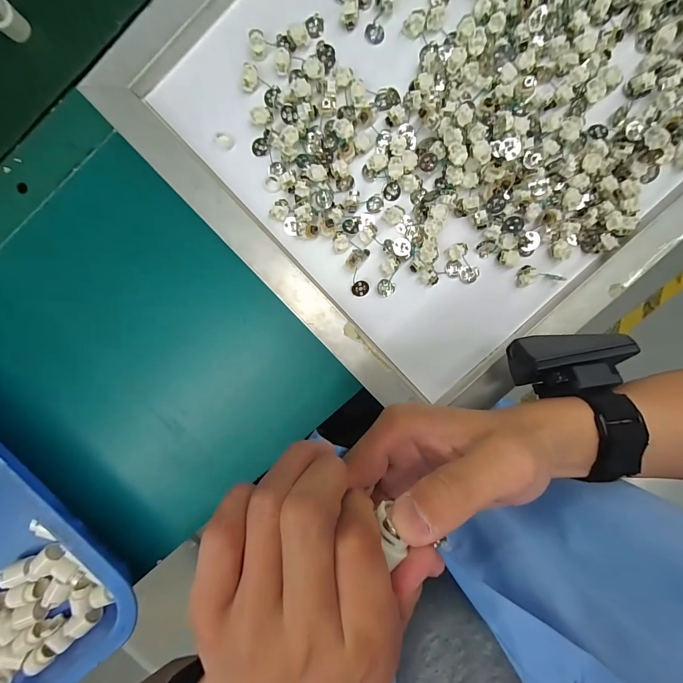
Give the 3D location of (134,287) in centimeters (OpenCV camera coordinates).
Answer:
(-23.4, -6.1, 38.0)

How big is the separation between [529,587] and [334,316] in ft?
0.702

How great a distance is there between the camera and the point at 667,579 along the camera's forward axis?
0.560 feet

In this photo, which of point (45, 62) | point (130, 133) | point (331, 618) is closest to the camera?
point (331, 618)

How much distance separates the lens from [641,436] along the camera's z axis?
18.9cm

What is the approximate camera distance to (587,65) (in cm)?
27.0

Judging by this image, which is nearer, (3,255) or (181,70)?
(181,70)

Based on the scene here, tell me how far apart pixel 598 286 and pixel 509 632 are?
256 millimetres

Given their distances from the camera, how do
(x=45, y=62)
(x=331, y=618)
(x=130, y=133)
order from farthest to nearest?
(x=45, y=62) → (x=130, y=133) → (x=331, y=618)

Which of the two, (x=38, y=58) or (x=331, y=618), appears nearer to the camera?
(x=331, y=618)

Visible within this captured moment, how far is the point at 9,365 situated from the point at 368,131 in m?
0.395

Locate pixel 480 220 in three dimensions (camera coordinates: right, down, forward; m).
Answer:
(0.116, -0.101, 0.281)

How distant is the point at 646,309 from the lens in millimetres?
1019

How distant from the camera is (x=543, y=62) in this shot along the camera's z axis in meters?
0.278

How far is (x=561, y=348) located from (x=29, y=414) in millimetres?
485

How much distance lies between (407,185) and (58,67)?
0.324 metres

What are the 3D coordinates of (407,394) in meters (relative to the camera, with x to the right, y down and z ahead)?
(0.057, 0.046, 0.292)

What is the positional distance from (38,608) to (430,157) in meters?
0.539

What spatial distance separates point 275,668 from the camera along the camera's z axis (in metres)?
0.120

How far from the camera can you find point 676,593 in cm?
16.4

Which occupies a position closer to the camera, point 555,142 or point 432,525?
point 432,525

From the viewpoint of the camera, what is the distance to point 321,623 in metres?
0.118

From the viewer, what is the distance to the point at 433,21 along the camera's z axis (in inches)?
10.42
